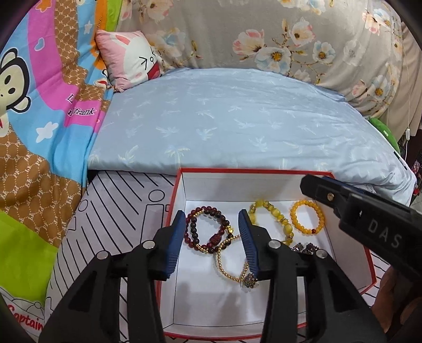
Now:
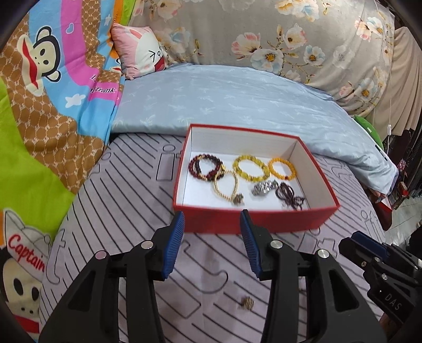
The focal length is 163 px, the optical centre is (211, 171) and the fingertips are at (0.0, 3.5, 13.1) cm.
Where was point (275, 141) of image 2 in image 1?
[298, 180]
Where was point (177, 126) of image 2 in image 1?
[165, 164]
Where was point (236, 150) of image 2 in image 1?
[246, 196]
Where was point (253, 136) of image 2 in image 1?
[268, 178]
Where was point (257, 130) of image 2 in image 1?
[273, 171]
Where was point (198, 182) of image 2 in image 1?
[196, 255]
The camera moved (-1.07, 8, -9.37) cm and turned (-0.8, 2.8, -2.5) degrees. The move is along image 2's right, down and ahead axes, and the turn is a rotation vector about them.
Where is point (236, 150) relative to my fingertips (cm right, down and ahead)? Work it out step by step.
Same point in image 1: (246, 196)
Lens distortion: small
Without the rotation = (246, 196) rotated by (0.8, -2.8, 2.5) degrees = (237, 195)
Disparity in y = 195 − 150 = 45 px
Pixels from centre = 195 − 171 = 24 px
Depth = (focal length × move down − pixels from centre × move ahead) ÷ disparity = (163 × 8 − 24 × (-9.37)) ÷ 45 = (1304 − (-224.88)) ÷ 45 = 1528.88 ÷ 45 = 34.0 cm
Right of the camera = (x − centre x) × depth ÷ focal length = (236 − 211) × 34.0 ÷ 163 = 5.2 cm
Down from the camera = (y − centre y) × depth ÷ focal length = (150 − 171) × 34.0 ÷ 163 = -4.4 cm
Offset = (right, down, depth) − fingertips = (5.2, -4.4, 34.0) − (0.0, 3.5, 13.1) = (5.2, -7.9, 20.9) cm
Between the fingers? no
